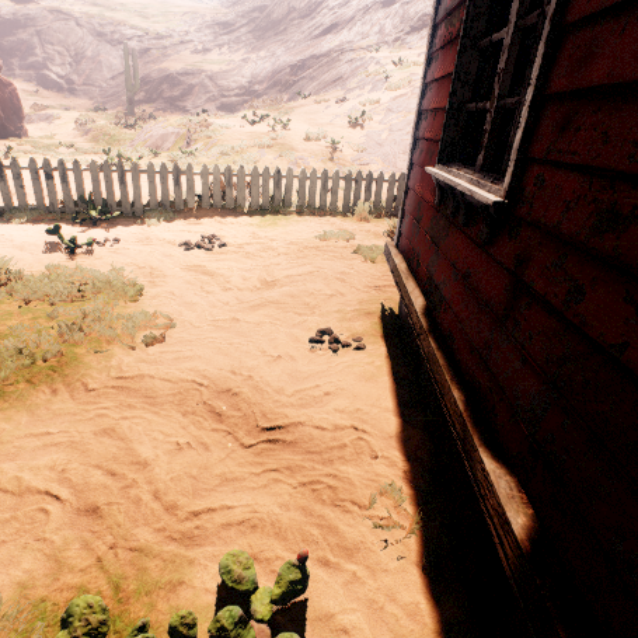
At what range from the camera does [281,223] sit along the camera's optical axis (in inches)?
346

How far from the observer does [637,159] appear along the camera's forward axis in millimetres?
1164

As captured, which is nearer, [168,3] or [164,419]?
[164,419]

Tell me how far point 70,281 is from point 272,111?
64.1ft

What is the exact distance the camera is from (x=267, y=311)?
16.9ft

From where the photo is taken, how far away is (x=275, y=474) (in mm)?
2823

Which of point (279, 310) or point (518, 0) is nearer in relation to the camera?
point (518, 0)

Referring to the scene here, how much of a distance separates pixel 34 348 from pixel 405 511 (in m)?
3.40

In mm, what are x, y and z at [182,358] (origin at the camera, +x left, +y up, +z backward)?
(1258, -370, -4105)

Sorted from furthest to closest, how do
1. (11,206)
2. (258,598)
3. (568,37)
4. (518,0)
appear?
1. (11,206)
2. (518,0)
3. (258,598)
4. (568,37)

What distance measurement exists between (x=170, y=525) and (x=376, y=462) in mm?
1326

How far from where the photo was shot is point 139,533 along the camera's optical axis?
233 cm

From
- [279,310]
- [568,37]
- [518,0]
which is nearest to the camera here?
[568,37]

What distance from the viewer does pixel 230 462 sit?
9.53 ft

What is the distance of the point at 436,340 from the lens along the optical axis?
103 inches

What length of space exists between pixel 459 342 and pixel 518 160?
3.14 feet

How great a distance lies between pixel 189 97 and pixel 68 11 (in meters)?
22.3

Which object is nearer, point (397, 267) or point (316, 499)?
point (316, 499)

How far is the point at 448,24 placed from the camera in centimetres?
343

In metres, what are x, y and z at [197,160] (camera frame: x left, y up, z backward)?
(4.20, 5.41, -15.52)

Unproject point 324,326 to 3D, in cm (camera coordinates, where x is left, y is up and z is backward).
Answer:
(-5, -8, -460)

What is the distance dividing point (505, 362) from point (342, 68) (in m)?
32.9

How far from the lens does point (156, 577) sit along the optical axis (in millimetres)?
2106
